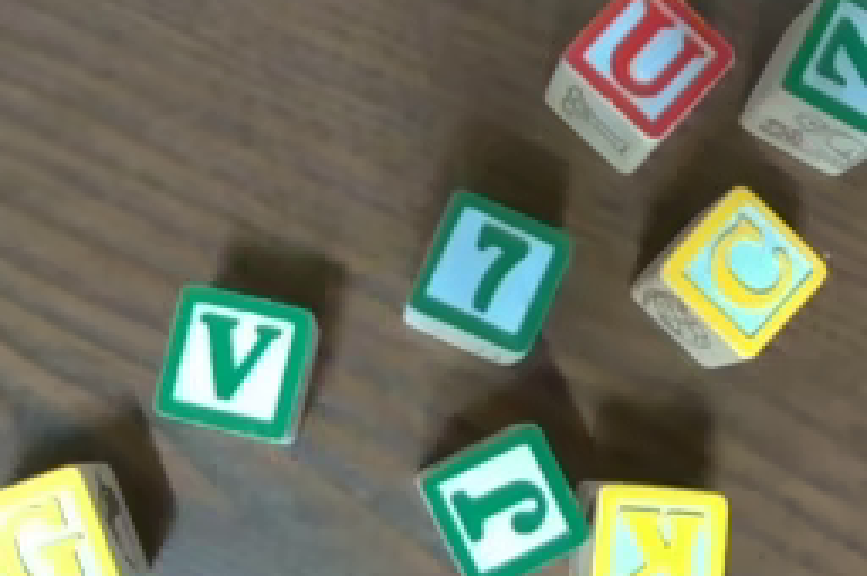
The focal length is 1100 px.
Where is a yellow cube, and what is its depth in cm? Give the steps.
Location: (648, 570)
Opposite edges: (583, 547), (722, 560)
Size in pixels = √((722 − 583)² + (560 − 547)²) = 140 px
Actual size ≈ 3.2 cm
Distance from the camera = focal length × actual size / size in pixels = 1100 × 3.2 / 140 = 25.1 cm
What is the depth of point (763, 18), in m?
0.286
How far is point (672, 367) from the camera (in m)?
0.282
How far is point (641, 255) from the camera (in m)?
0.282
